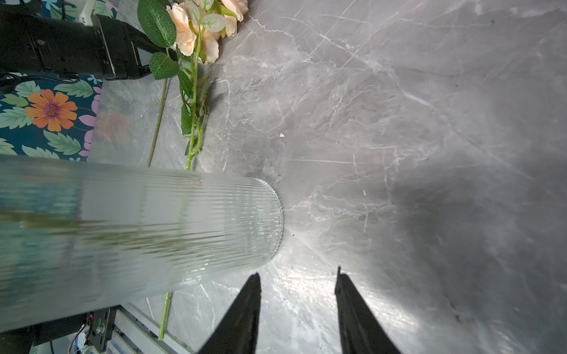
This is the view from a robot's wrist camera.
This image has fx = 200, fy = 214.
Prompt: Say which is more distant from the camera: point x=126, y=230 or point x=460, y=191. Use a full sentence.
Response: Seen from the camera, of point x=126, y=230 and point x=460, y=191 the further one is point x=460, y=191.

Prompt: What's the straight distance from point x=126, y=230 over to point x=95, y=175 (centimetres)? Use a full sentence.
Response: The actual distance between point x=126, y=230 and point x=95, y=175 is close to 3.2 cm.

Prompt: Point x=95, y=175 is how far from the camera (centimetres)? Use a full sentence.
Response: Relative to the camera, point x=95, y=175 sits at a depth of 10.6 cm.

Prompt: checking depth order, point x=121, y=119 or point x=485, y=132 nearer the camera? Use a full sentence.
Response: Comparing point x=121, y=119 with point x=485, y=132, the nearer to the camera is point x=485, y=132.

